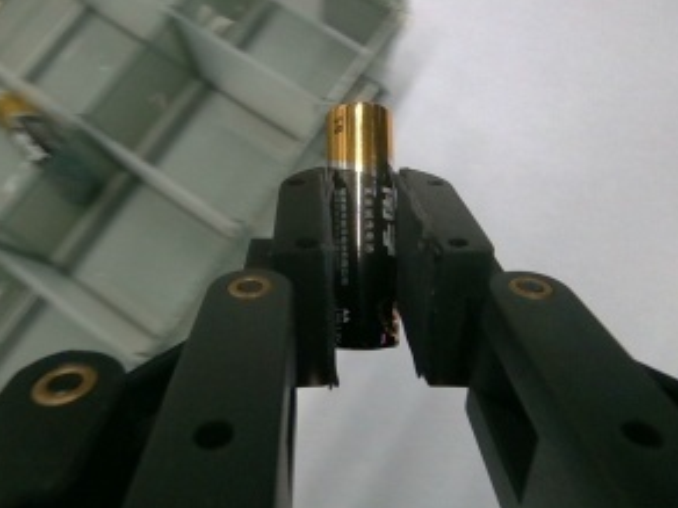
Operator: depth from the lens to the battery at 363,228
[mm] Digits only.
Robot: 107
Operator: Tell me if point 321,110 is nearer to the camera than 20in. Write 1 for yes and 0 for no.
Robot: 1
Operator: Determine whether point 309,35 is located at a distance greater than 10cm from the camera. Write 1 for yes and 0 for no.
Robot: 1
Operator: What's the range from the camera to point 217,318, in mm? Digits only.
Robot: 71
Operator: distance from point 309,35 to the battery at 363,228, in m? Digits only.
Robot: 0.137
